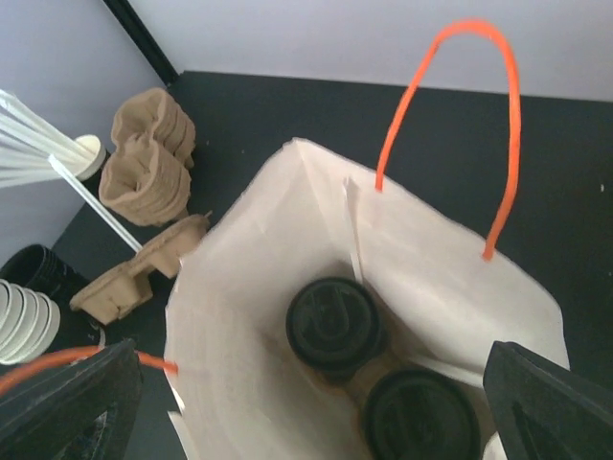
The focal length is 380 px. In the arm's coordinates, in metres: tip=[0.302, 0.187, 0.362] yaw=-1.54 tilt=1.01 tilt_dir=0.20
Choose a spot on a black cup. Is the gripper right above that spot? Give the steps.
Black cup: at (335, 330)
Going straight down, the gripper lands at: (392, 424)
Offset right in the picture ≈ -0.040 m
Offset up in the picture ≈ 0.073 m
Picture right, in the arm's axes = (cos(yaw), sin(yaw)) = (cos(-1.54), sin(-1.54)) = (0.031, -1.000)
Picture up, in the arm's axes = (-sin(yaw), cos(yaw)) = (1.000, 0.031)
Move = offset right * picture right + offset up * picture up = -0.040 * (0.031, -1.000) + 0.073 * (1.000, 0.031) = (0.072, 0.042) m
New position = tip + move = (0.302, 0.187) + (0.072, 0.042) = (0.374, 0.229) m
Length of the move = sqrt(0.072^2 + 0.042^2) = 0.083 m
Lined up (within 0.02 m)? 0.083 >= 0.02, so no
